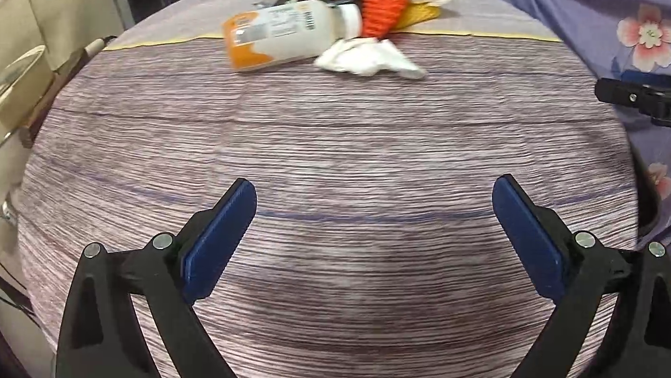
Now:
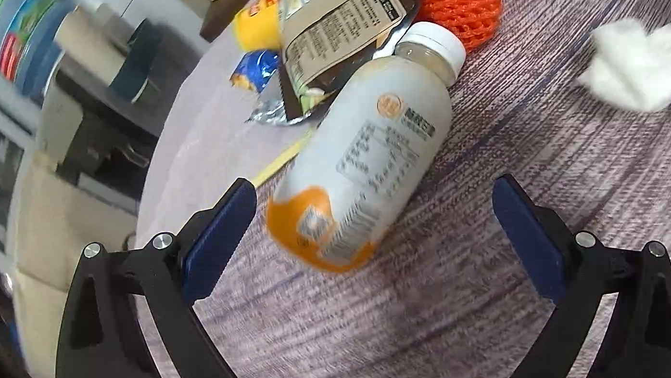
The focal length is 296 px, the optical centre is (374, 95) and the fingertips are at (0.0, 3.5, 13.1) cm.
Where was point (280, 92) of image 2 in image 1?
[280, 0]
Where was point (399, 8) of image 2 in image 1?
out of view
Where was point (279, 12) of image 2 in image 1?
out of view
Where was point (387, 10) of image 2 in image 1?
out of view
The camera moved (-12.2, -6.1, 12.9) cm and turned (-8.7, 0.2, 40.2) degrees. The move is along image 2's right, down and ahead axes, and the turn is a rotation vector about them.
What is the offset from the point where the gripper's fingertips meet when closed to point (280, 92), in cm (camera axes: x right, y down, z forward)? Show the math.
Match in image 1: (280, 0)
Lens distortion: too large to triangulate
Depth by eye ≈ 21.6 cm
Right of the camera ≈ -7.1 cm
Down from the camera ≈ -0.2 cm
Offset = (right, down, depth) − fingertips = (-7.1, -0.2, 21.6) − (0.0, 3.5, 13.1) = (-7.1, -3.7, 8.5) cm
Between the fingers? no
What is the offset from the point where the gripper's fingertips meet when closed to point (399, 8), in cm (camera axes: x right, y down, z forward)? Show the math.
Match in image 1: out of view, so can't triangulate
Depth by eye ≈ 16.1 cm
Right of the camera = (x − centre x) × depth ÷ focal length = (399 − 374) × 16.1 ÷ 296 = 1.4 cm
Down from the camera = (y − centre y) × depth ÷ focal length = (8 − 95) × 16.1 ÷ 296 = -4.7 cm
Offset = (right, down, depth) − fingertips = (1.4, -4.7, 16.1) − (0.0, 3.5, 13.1) = (1.4, -8.2, 3.0) cm
Between the fingers? no
